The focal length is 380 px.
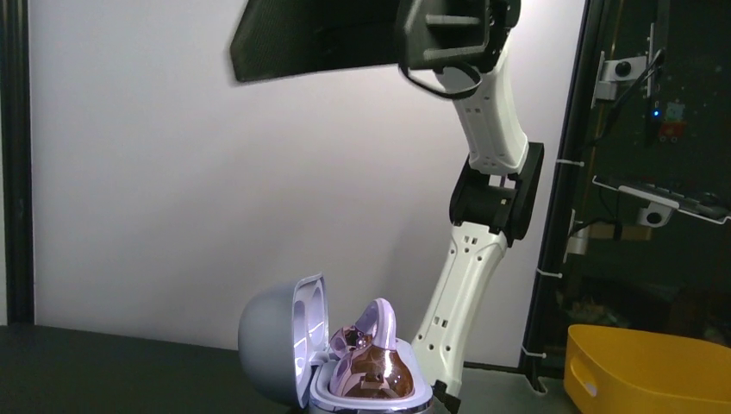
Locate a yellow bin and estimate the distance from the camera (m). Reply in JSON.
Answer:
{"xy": [646, 371], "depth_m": 0.673}

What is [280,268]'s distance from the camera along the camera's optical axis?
0.718m

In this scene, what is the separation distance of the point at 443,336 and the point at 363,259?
1.054 ft

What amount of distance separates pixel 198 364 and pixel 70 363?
0.201 metres

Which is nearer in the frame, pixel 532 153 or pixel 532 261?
pixel 532 153

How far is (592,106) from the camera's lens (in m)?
0.635

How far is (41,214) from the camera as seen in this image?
718mm

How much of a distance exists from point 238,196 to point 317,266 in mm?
199

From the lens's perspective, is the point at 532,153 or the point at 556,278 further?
the point at 556,278

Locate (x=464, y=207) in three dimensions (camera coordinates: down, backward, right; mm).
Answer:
(-3, -460, 117)

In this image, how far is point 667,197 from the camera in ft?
1.808

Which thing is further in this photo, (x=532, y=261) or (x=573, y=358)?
(x=532, y=261)

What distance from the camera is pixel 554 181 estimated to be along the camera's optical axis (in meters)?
0.670

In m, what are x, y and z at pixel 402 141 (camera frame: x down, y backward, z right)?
(-0.124, -0.676, 0.060)

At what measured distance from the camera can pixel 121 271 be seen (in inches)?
28.62

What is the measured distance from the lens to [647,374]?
673 mm

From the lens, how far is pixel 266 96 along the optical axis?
2.198 ft

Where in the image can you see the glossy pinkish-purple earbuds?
(379, 366)

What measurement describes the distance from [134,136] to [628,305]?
3.249ft
